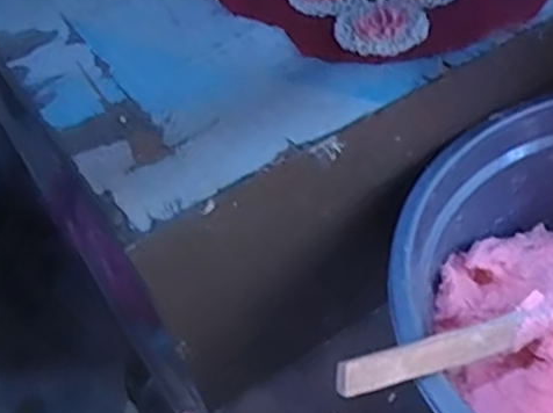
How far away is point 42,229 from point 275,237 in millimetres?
1249

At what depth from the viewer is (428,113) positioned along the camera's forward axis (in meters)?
0.605

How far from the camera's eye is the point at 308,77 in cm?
62.4

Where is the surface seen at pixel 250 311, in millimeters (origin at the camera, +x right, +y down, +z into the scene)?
(-21, 92, 648)

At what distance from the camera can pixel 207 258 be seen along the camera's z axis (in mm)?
572

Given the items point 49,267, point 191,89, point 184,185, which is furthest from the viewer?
point 49,267

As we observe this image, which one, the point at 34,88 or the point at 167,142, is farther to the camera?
the point at 34,88

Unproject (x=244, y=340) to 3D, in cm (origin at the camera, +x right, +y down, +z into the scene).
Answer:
(-2.7, 12.0, 66.4)

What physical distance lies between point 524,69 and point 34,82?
17.15 inches

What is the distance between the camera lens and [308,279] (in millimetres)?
661

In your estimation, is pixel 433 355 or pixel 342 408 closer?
pixel 433 355

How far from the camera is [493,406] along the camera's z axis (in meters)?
0.541

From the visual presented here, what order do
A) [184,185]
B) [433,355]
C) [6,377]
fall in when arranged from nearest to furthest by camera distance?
[433,355], [184,185], [6,377]

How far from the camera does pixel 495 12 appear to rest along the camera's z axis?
63.6 centimetres

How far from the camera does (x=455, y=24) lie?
0.634 metres

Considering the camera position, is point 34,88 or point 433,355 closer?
point 433,355

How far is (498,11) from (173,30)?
0.305 metres

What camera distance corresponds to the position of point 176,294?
578 millimetres

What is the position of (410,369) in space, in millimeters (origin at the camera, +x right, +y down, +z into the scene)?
(85, 104, 457)

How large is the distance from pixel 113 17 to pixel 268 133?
0.851 ft

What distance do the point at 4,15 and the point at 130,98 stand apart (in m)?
0.204

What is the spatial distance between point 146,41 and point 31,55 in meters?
0.103

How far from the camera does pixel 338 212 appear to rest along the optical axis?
2.059 ft
